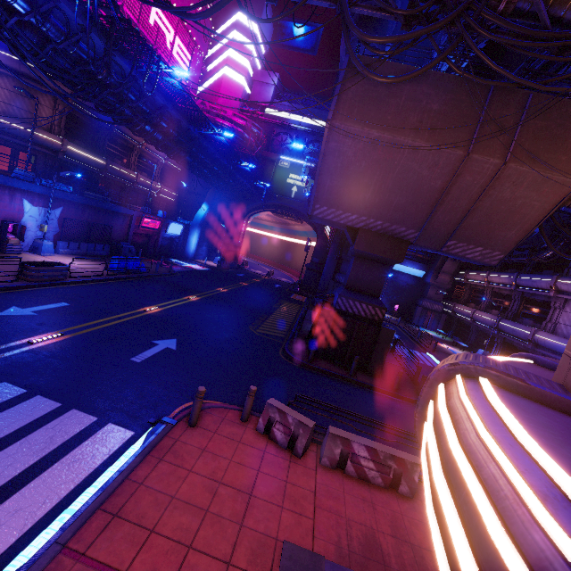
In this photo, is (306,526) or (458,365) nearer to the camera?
(458,365)

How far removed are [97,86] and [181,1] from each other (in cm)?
2677

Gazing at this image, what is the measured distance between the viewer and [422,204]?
44.3 feet

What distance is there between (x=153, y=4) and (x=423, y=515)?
17541 millimetres

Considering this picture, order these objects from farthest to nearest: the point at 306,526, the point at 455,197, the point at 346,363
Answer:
the point at 346,363, the point at 455,197, the point at 306,526

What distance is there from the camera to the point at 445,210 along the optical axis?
1336 centimetres

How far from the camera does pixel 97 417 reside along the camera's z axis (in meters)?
7.20

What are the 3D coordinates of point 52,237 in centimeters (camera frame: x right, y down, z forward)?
(-1756, -359, 2148)

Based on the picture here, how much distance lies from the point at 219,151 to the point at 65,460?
2730cm

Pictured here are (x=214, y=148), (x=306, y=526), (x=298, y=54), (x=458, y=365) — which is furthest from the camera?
(x=298, y=54)

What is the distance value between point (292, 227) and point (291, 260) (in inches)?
317

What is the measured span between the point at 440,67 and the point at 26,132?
33.0 metres

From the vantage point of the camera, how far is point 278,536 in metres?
5.37

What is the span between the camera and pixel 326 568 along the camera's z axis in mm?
5027

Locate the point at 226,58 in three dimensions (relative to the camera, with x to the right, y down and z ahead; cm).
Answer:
(-874, -3345, 4206)

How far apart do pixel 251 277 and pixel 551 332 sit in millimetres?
33517

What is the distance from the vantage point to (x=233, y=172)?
3378 cm

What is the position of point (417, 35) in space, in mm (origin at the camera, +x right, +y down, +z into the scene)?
(4080, -7759, 8852)

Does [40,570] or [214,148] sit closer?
[40,570]

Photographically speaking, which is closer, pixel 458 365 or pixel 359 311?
pixel 458 365

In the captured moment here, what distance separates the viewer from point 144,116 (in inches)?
763

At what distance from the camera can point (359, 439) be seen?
765 cm

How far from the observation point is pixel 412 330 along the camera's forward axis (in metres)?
35.4
